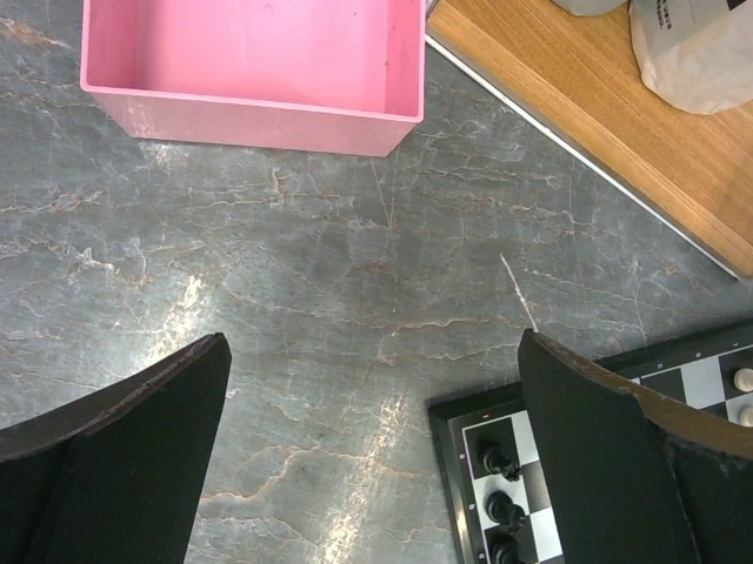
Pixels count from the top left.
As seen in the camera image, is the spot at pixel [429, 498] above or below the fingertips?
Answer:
In the camera image, the spot at pixel [429, 498] is below the fingertips.
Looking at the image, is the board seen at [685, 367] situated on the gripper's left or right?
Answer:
Confirmed: right.
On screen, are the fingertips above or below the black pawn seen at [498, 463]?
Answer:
The fingertips appear above the black pawn seen at [498, 463] in the picture.
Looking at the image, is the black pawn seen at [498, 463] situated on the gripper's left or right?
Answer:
Confirmed: right.
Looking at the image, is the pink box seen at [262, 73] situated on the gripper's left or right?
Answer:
Confirmed: left.
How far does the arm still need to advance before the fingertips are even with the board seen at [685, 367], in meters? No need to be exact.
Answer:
The board seen at [685, 367]: 0.09 meters.
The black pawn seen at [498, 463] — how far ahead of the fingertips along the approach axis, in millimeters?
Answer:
Around 28 millimeters forward.
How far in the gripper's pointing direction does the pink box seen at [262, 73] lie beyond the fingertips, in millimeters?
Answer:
It's 204 millimeters.
